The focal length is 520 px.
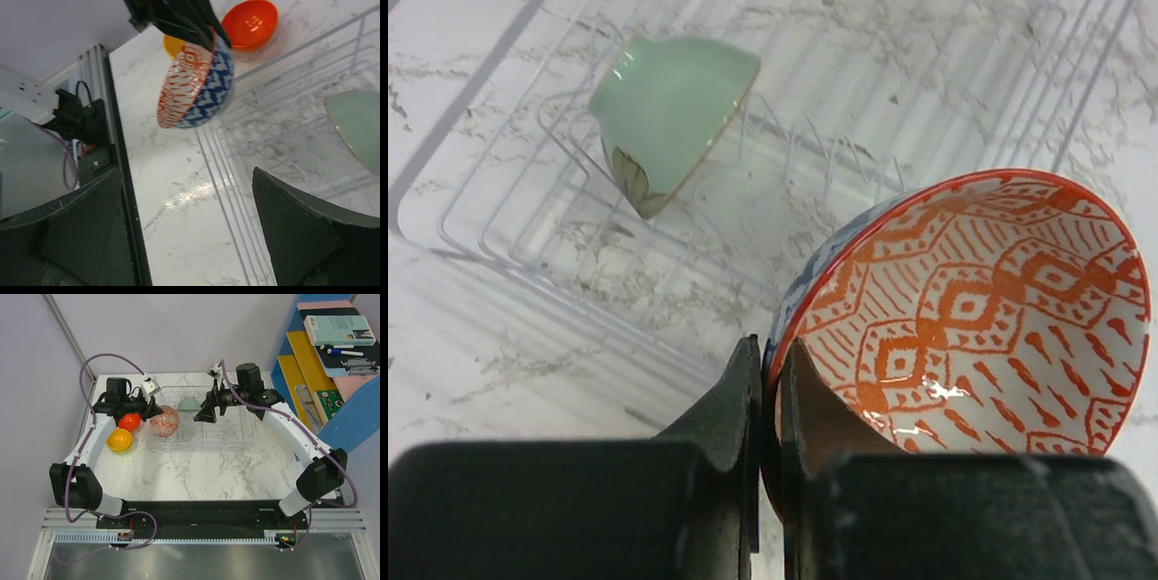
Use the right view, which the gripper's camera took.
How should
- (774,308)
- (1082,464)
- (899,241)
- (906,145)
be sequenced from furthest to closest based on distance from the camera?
(906,145) → (774,308) → (899,241) → (1082,464)

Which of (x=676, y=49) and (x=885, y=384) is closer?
(x=885, y=384)

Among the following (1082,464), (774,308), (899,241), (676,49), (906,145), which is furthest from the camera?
(906,145)

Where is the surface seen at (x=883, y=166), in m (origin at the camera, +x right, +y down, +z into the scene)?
(0.084, -0.093, 0.388)

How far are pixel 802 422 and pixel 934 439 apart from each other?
0.350 feet

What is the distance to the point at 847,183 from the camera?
1.267 feet

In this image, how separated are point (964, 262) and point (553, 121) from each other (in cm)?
35.2

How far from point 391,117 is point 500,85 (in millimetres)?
87

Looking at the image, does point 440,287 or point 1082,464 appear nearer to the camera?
point 1082,464

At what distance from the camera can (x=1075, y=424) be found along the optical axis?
6.19 inches

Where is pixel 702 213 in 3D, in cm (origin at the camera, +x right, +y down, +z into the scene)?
(-5.2, -5.7, 38.3)

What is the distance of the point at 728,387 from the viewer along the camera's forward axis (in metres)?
0.10

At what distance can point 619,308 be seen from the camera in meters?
0.37

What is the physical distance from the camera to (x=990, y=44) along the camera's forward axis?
409 millimetres

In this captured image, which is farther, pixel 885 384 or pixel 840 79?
pixel 840 79

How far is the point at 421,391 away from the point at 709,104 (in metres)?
0.28

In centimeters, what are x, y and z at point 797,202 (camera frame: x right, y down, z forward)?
(1.9, -6.5, 38.3)

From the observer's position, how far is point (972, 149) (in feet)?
1.28

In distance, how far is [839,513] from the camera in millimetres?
33

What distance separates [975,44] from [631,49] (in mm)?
281

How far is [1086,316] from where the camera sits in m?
0.15

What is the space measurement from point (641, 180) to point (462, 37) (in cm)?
27.1

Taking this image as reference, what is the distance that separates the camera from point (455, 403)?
35.7cm
